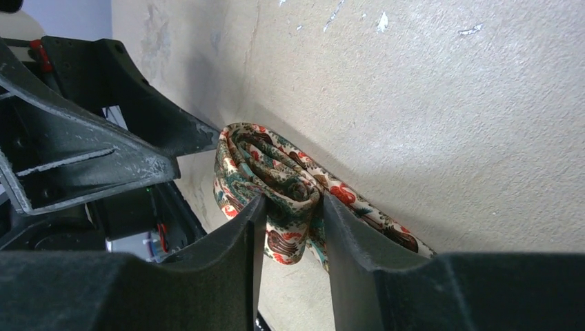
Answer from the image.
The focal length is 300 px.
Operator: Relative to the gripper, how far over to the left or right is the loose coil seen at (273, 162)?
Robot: Left by 0.013 m.
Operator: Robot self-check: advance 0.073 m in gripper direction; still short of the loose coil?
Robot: No.
